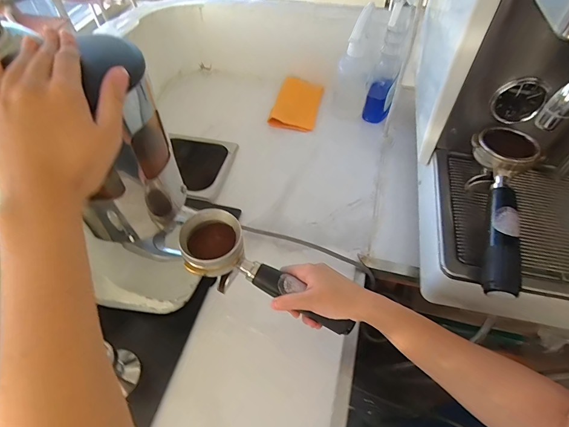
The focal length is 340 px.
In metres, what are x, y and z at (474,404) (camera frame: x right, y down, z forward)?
(0.180, 0.181, 0.319)

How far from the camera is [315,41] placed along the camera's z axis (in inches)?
28.15

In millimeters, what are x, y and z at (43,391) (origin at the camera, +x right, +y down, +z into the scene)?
(-118, 87, 166)

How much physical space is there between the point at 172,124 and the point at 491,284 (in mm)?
785

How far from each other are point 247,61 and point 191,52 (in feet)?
0.414

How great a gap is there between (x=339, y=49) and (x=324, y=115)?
14.9cm

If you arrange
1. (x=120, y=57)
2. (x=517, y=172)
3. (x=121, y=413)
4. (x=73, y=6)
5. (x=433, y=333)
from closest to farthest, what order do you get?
(x=121, y=413) → (x=120, y=57) → (x=433, y=333) → (x=517, y=172) → (x=73, y=6)

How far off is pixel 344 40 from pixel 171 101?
0.436 m

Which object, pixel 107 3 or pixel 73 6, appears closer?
pixel 73 6

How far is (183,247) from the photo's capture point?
1.213ft

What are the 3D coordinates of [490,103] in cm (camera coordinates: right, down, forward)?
(26.0, -13.9, 42.9)

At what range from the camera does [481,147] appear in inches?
16.21

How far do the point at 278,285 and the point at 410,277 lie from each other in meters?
0.226

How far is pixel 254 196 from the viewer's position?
1.938ft

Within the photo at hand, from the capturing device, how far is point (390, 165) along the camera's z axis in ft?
2.072

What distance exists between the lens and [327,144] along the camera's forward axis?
0.679 m

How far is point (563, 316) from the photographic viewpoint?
1.284 ft

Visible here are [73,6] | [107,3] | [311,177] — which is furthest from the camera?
[107,3]

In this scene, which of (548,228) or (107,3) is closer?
(548,228)

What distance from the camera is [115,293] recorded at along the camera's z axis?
44.1cm

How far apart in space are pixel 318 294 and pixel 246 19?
619 millimetres

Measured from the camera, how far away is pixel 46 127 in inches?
8.49

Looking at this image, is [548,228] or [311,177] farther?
[311,177]
